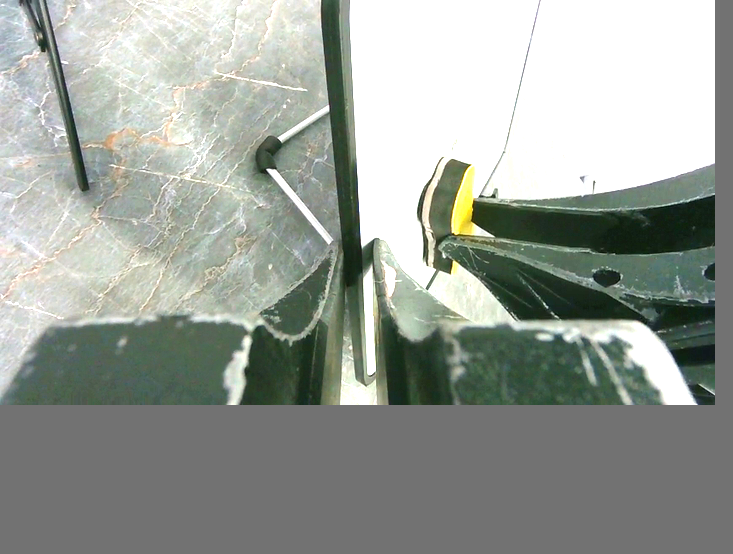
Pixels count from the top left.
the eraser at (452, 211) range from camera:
174 millimetres
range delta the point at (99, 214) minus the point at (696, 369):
46 millimetres
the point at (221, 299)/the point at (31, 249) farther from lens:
the point at (221, 299)
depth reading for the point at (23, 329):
144 millimetres
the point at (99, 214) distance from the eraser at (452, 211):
167 millimetres
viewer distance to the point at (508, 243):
172 millimetres
